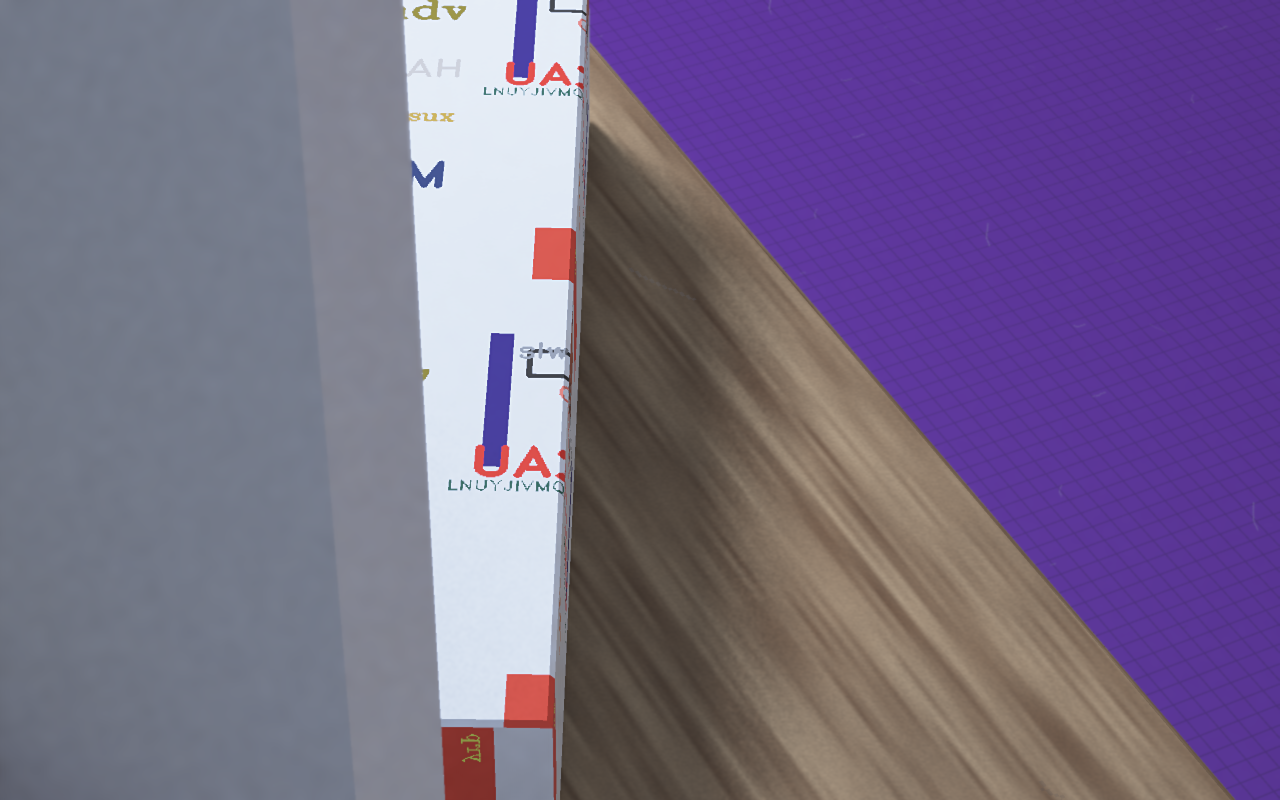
The point at <761, 729> or the point at <1266, 641>: which one is farther away from the camera? point at <1266, 641>
Which has the larger distance to the camera, the point at <341, 22> or the point at <834, 116>? point at <834, 116>
Next, the distance between the point at <341, 22> and the point at <612, 74>. Measure in cm. A rough figure will do. Just the number. 39
the depth at the point at <612, 74> (cm)? A rough figure will do. Just the number. 61
Depth of the point at <442, 554> from the viewer (cm)? A rough figure will do. Just the number. 45
